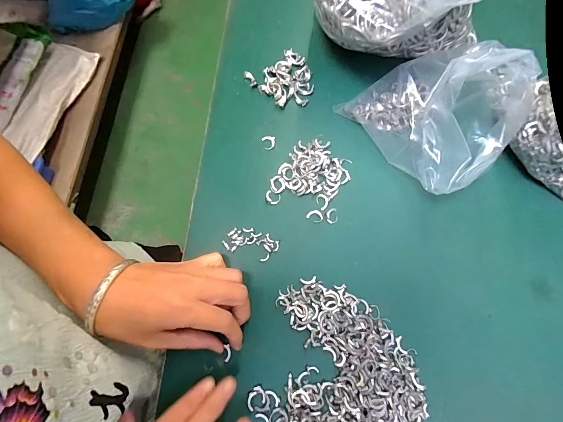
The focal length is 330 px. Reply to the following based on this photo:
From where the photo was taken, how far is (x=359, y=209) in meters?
0.302

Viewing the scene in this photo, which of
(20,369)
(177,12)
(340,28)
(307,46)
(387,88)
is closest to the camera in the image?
(20,369)

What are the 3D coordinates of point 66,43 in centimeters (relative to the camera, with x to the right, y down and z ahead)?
(-65.8, -51.4, 100.0)

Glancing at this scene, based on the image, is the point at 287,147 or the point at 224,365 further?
the point at 287,147

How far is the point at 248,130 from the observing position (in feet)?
1.089

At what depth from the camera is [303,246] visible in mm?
294

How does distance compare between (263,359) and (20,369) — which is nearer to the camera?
(20,369)

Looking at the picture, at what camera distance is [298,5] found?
360 millimetres

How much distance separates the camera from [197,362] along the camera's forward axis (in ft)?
0.901

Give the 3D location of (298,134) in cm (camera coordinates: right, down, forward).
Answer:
(1.7, -7.5, 32.2)

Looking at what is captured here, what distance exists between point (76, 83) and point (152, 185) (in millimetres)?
369

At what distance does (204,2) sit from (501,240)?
1405 millimetres

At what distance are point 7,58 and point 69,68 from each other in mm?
142

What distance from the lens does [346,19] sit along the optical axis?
0.844 ft

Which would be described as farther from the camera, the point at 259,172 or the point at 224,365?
the point at 259,172

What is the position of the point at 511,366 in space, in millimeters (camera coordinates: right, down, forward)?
(184, 125, 262)

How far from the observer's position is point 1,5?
43.02 inches

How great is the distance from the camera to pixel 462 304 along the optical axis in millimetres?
278

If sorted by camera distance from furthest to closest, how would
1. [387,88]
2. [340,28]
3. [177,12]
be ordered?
[177,12] > [387,88] > [340,28]

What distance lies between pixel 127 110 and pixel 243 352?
114.6 cm

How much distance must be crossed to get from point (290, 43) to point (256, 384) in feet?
1.082

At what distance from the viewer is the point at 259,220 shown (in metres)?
0.302

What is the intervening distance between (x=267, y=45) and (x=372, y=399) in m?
0.345
